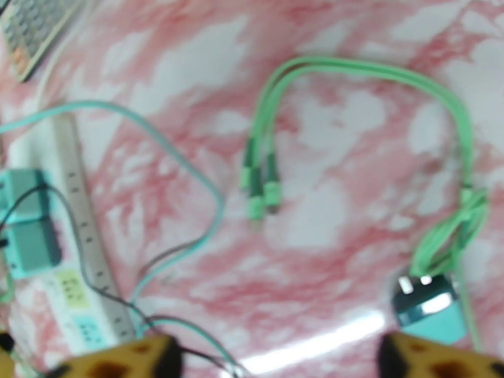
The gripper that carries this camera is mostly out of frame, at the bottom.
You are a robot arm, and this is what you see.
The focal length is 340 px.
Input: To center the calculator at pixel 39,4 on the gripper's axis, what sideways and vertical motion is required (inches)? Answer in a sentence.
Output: Aligning the claw with the calculator at pixel 39,4 in the gripper frame takes 9.7 inches left and 6.0 inches up.
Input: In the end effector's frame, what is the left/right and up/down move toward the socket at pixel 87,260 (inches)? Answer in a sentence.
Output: To center the socket at pixel 87,260 on the tool axis, the gripper moves 6.1 inches left and 2.7 inches down.
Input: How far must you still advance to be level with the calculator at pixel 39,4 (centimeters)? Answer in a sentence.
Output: For the fingertips to be even with the calculator at pixel 39,4, the arm must advance 23.0 centimeters.
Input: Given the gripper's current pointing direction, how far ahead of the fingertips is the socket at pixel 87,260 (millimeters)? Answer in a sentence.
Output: The approach depth from the fingertips to the socket at pixel 87,260 is about 123 millimeters.
